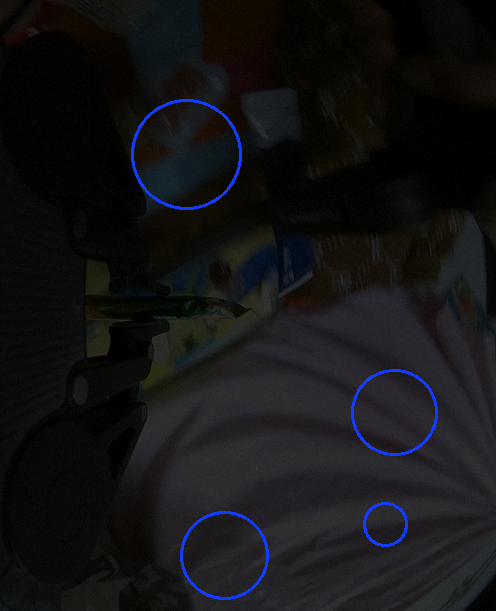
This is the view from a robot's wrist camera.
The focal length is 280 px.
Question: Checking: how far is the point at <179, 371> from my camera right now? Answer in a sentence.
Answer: The scene depth at the point at <179, 371> is 18.7 in.

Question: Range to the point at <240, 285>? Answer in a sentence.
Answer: Looking through the camera, the point at <240, 285> is about 16.3 in away.

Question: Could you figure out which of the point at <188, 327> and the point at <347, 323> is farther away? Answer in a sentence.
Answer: Between the point at <188, 327> and the point at <347, 323>, the more distant from the lens is the point at <347, 323>.

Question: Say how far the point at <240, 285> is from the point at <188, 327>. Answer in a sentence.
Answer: The distance from the point at <240, 285> to the point at <188, 327> is 3.9 in.

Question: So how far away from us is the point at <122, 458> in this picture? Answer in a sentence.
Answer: Measured from the camera, the point at <122, 458> is 2.9 in away.

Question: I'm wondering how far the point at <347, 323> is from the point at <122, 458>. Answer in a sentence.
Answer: A string stretched from the point at <122, 458> to the point at <347, 323> would measure 19.9 in.

